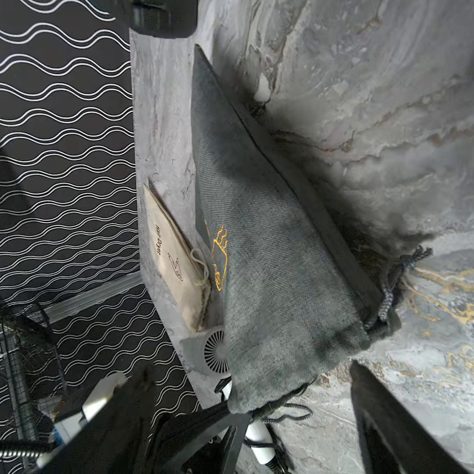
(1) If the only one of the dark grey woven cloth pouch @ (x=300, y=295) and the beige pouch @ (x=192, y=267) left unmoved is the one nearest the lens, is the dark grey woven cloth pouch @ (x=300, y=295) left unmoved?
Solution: yes
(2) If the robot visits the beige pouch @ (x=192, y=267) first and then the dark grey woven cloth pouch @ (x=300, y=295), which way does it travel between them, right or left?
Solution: right
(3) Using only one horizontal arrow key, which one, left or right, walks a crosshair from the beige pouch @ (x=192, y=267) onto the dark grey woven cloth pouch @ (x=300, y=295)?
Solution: right
